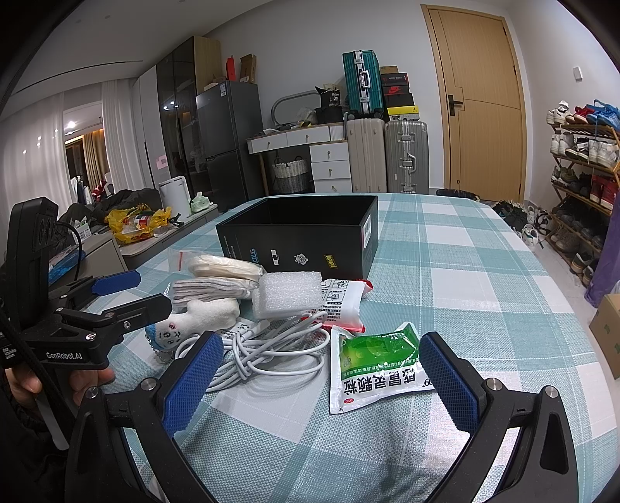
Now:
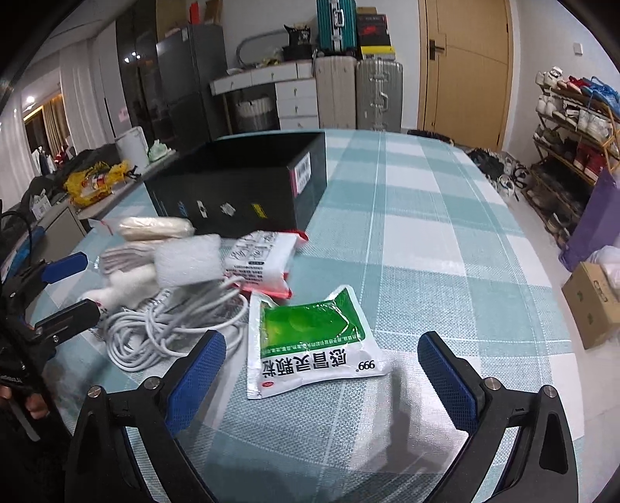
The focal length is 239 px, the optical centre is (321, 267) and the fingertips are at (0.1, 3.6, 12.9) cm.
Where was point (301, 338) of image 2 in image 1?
[378, 360]
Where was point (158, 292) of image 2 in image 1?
[234, 325]
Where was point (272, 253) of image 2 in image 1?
[347, 296]
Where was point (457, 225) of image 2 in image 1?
[491, 272]
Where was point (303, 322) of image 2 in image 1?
[379, 348]
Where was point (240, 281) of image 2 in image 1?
[323, 317]
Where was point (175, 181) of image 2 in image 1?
[247, 230]
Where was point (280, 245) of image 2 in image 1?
[352, 290]
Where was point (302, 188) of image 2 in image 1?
[366, 244]
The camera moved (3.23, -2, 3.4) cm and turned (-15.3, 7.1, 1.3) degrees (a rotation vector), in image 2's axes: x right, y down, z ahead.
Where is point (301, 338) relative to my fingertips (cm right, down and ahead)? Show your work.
Match in image 1: (378, 360)
Lens distortion: too large to triangulate
Depth by eye: about 13.3 cm
Right of the camera: about -1.2 cm
Down from the camera: about 4.1 cm
From the fingertips = (right, down, depth) - fingertips = (-1.2, 4.1, 13.3) - (0.1, 3.6, 12.9) = (-1.3, 0.5, 0.4) cm
Between the fingers? yes
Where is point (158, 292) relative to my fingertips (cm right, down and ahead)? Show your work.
Match in image 1: (234, 325)
Lens distortion: too large to triangulate
Depth by eye: about 16.4 cm
Right of the camera: about -13.6 cm
Down from the camera: about 2.0 cm
From the fingertips = (right, down, depth) - fingertips = (-13.6, 2.0, 16.4) - (0.1, 3.6, 12.9) = (-13.7, -1.6, 3.5) cm
Between the fingers? no
